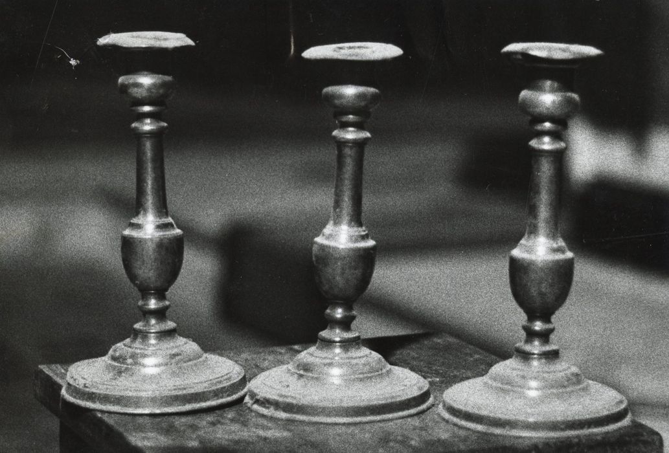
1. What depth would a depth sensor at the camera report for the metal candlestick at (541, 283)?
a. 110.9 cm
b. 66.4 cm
a
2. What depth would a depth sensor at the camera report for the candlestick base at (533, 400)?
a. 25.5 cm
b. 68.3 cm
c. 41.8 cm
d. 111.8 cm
d
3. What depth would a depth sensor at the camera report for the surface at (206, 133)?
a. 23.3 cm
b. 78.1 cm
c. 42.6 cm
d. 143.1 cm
d
